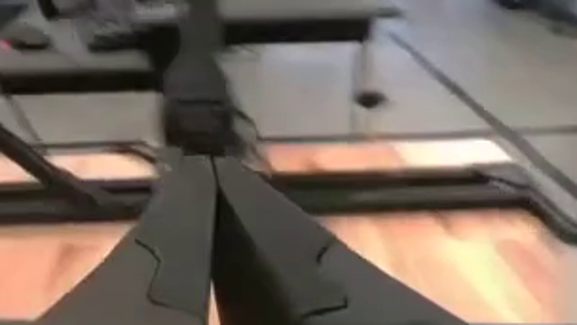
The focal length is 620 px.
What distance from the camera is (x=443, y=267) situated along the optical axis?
0.654 meters

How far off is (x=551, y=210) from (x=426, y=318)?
0.720 m

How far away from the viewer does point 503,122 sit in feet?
10.672

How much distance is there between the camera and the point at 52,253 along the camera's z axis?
63.4 centimetres

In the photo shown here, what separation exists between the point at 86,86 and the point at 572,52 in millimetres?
3915

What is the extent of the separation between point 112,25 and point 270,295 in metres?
1.147

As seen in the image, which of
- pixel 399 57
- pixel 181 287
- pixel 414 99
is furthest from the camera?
pixel 399 57

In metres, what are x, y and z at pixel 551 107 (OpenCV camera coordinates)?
(1.307, -0.291, 3.443)

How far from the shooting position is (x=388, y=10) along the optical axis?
1.063 m

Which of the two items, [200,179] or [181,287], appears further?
[200,179]

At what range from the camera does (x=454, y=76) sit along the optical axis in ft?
12.646

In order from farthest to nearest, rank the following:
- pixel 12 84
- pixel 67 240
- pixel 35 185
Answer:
pixel 12 84 > pixel 35 185 > pixel 67 240

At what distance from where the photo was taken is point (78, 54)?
1070mm

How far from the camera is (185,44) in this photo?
67.4 centimetres

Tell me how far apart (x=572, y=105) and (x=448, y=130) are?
73.8 cm

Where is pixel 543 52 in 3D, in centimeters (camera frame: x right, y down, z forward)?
(159.2, -71.6, 427.8)

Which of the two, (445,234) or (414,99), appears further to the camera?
(414,99)

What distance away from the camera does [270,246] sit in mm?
75

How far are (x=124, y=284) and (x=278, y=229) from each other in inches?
0.92

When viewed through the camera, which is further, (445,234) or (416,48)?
(416,48)

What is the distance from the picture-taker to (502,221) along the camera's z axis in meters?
0.737

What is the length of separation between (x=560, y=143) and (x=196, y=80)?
2726 millimetres

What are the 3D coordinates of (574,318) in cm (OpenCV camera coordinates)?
(23.8, 13.2, 59.4)
